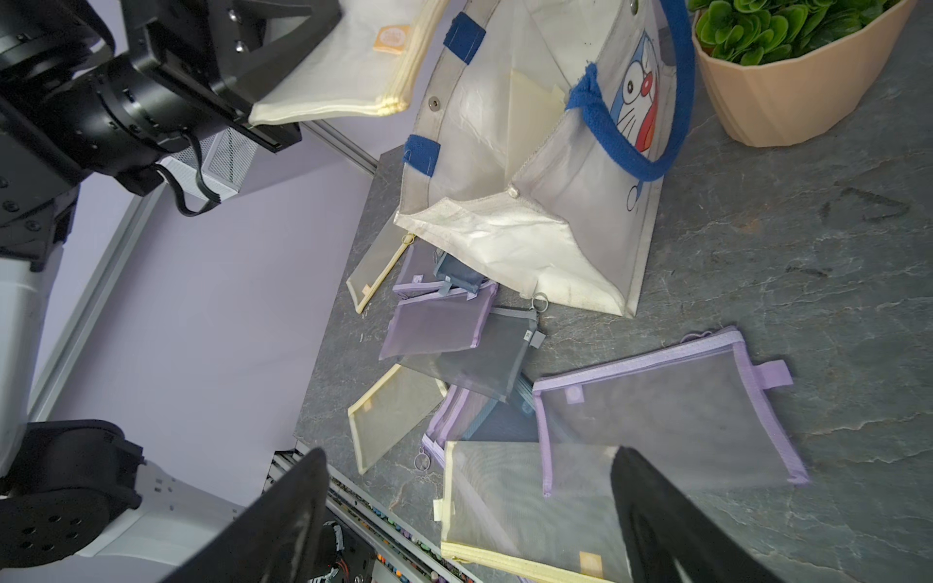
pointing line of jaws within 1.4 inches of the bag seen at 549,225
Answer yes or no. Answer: no
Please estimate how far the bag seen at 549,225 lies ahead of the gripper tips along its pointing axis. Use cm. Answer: 19.1 centimeters from the fingertips.
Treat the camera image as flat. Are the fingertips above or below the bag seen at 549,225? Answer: In the camera image, the fingertips are below the bag seen at 549,225.
